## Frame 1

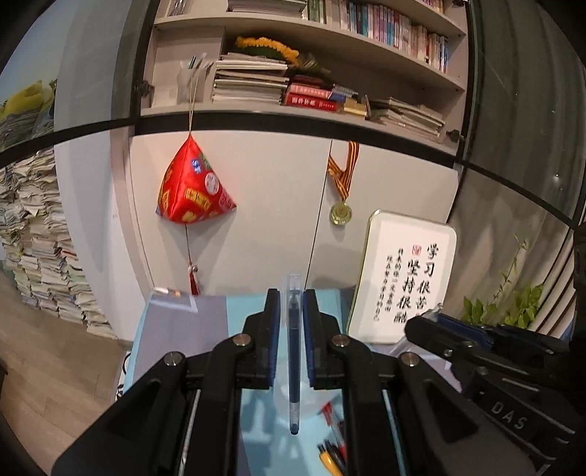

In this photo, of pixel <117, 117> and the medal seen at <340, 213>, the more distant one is the medal seen at <340, 213>.
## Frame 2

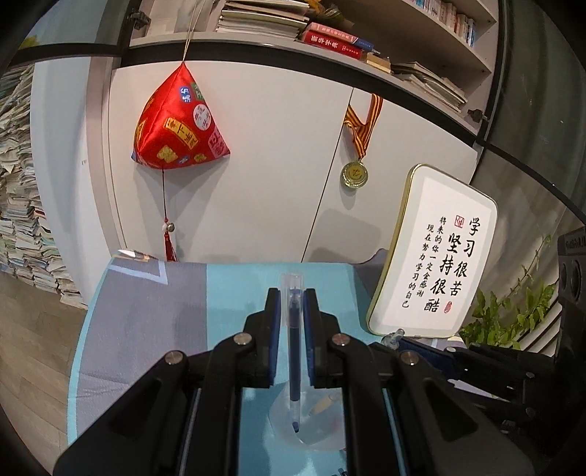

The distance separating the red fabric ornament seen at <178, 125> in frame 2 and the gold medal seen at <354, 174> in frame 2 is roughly 389 millimetres.
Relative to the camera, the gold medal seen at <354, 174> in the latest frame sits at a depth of 499 millimetres.
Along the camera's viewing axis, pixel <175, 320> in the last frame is 238 millimetres out.
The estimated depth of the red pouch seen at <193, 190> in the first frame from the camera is 405 millimetres.
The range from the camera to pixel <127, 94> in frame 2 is 288 millimetres.
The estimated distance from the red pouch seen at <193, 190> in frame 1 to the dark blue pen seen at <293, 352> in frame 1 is 384 millimetres.
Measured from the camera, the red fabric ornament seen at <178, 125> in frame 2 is 264 millimetres away.
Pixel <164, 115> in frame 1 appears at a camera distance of 433 millimetres.
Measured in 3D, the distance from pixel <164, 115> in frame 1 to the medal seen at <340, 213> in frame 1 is 541 millimetres.
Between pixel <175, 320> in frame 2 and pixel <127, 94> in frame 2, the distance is 440 millimetres.
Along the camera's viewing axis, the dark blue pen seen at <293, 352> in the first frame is 116 millimetres out.
